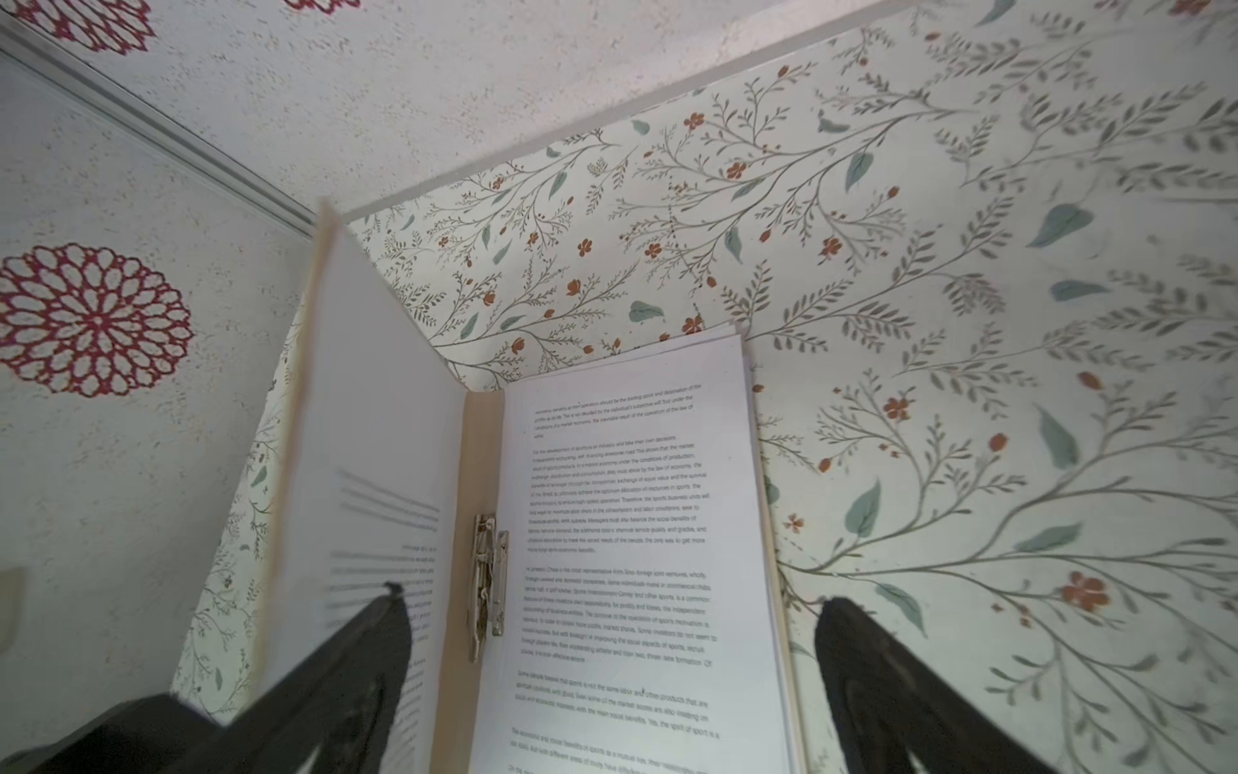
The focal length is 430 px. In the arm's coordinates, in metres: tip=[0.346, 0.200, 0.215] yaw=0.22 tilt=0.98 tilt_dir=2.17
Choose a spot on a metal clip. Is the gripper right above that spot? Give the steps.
Metal clip: pixel (486, 576)
Going straight down, the gripper lands at: (772, 597)
Offset right in the picture: about -0.218 m
Offset up in the picture: about 0.013 m
Picture right, in the arm's axes = (cos(yaw), sin(yaw)) = (cos(0.22), sin(0.22)) = (0.976, 0.218)
Picture up, in the arm's axes = (-sin(yaw), cos(yaw)) = (-0.218, 0.976)
Move = offset right * picture right + offset up * picture up = -0.218 * (0.976, 0.218) + 0.013 * (-0.218, 0.976) = (-0.216, -0.035) m
Goal = tip + move = (0.346, 0.200) + (-0.216, -0.035) = (0.130, 0.165) m
Distance to move = sqrt((-0.216)^2 + (-0.035)^2) = 0.219 m
Lined up (within 0.02 m)? 0.219 >= 0.02, so no
